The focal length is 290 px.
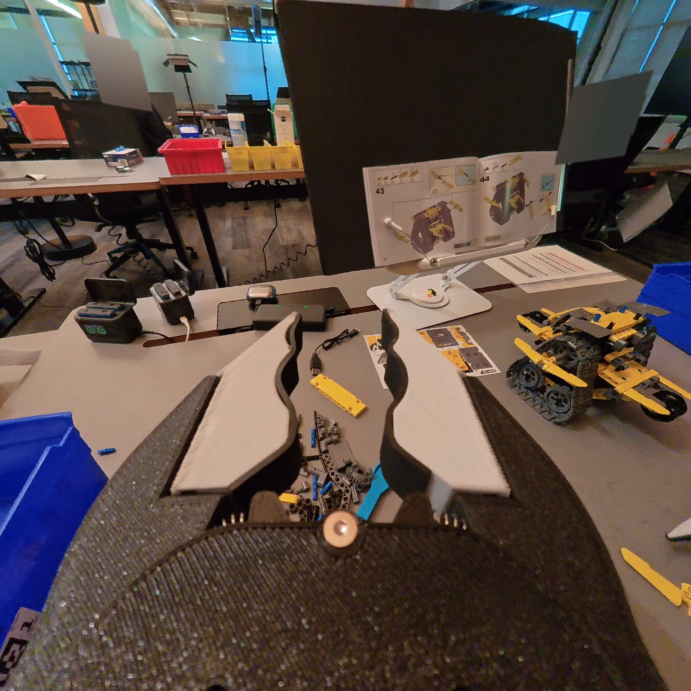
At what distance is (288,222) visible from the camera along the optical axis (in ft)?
10.511

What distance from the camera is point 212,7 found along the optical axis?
4.324 m

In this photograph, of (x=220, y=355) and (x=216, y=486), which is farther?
(x=220, y=355)

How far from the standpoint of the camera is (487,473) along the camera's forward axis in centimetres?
6.6

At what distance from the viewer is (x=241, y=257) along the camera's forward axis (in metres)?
2.506

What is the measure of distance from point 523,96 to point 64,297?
8.721 feet

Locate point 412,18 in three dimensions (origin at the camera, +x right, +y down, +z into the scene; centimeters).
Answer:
(8.1, -39.2, 34.8)

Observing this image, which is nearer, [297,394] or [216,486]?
[216,486]

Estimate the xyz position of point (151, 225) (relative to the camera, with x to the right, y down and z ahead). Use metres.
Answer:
(-2.034, -1.260, 3.042)

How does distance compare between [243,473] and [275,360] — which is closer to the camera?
[243,473]

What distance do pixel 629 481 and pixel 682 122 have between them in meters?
7.068

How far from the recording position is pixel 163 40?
4.142m

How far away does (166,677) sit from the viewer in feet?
0.122

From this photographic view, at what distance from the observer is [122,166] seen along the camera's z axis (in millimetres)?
1549

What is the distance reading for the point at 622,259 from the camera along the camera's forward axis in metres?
2.483

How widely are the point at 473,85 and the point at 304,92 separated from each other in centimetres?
23.6

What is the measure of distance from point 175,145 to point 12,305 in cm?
139.3

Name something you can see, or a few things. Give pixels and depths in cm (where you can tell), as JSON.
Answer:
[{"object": "sticker sheet", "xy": [460, 347], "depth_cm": 49.8}, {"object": "flat yellow panel", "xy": [338, 394], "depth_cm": 40.5}, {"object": "open instruction booklet", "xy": [460, 209], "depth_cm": 42.5}, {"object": "cable", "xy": [327, 345]}, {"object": "black partition", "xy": [430, 112], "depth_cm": 38.2}]
